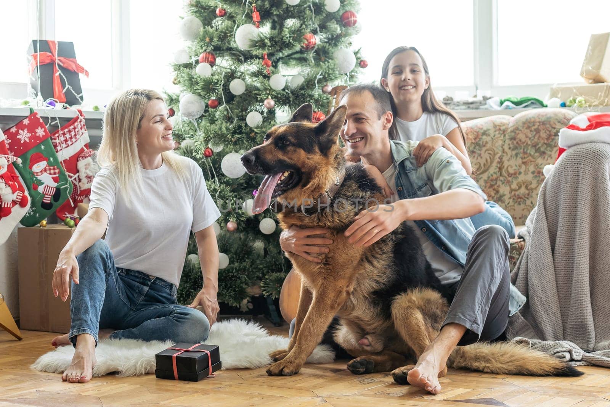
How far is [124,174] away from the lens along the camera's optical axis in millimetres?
2377

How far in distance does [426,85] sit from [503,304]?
4.82ft

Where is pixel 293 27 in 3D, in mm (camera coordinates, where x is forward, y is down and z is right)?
(3291, -1071, -68)

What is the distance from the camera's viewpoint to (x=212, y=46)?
3.40 metres

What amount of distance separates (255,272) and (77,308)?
1453 mm

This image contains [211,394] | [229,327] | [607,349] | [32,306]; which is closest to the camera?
[211,394]

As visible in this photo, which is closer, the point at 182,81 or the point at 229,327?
the point at 229,327

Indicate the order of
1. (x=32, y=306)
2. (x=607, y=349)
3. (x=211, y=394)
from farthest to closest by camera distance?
(x=32, y=306), (x=607, y=349), (x=211, y=394)

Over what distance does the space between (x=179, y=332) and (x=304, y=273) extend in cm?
65

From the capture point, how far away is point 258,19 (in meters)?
3.27

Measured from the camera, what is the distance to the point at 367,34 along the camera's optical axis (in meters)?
4.64

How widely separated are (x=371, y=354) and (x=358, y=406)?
0.52m

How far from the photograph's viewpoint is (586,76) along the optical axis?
12.7 feet

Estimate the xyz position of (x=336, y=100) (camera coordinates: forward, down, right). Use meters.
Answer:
(3.27, -0.62, 0.19)

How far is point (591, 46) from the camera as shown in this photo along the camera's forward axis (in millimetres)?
3869

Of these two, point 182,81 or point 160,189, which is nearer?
point 160,189

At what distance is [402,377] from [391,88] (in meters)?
1.67

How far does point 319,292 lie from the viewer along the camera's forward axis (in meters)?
1.99

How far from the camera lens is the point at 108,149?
2471 millimetres

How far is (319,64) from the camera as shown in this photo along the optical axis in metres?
3.37

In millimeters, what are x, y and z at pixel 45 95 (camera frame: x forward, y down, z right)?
(3609, -719, -1727)

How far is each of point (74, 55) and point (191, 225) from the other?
195 centimetres
